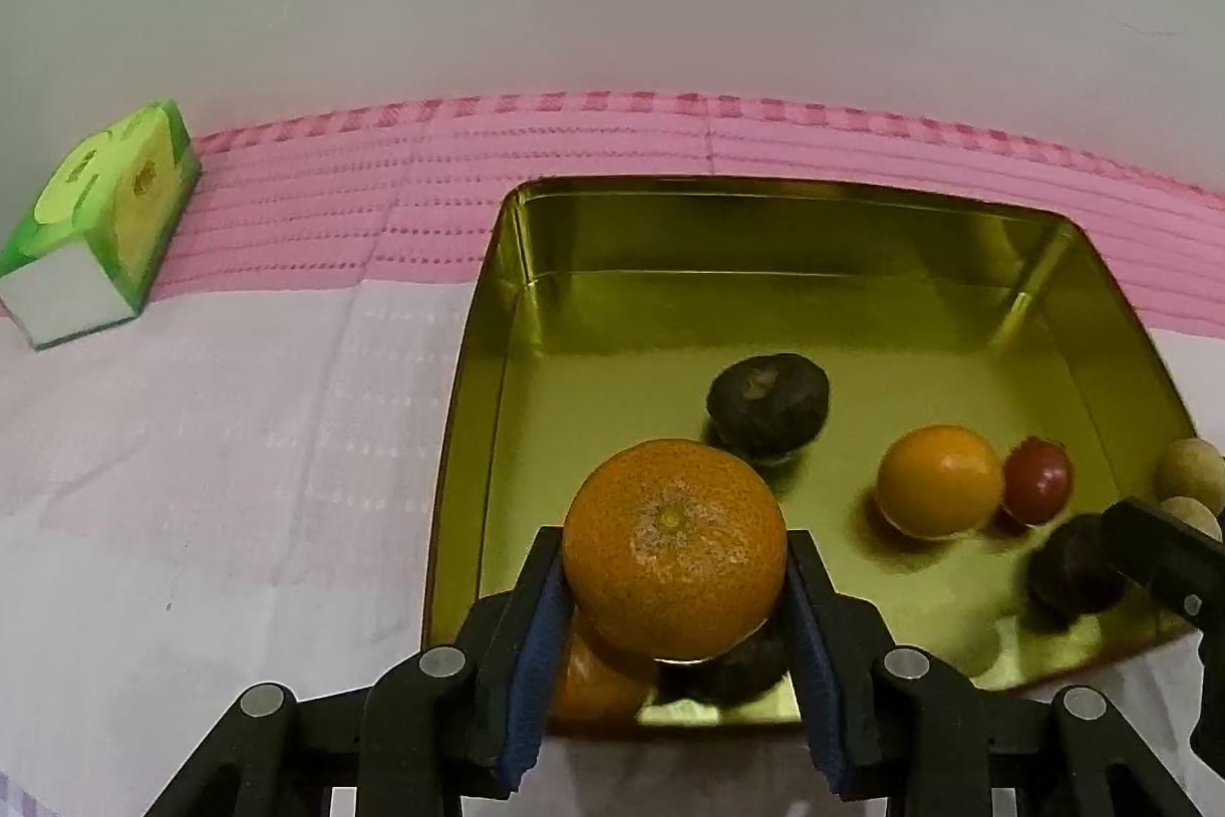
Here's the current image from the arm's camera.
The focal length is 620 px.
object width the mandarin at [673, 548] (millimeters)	38
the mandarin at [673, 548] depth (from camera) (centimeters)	9.6
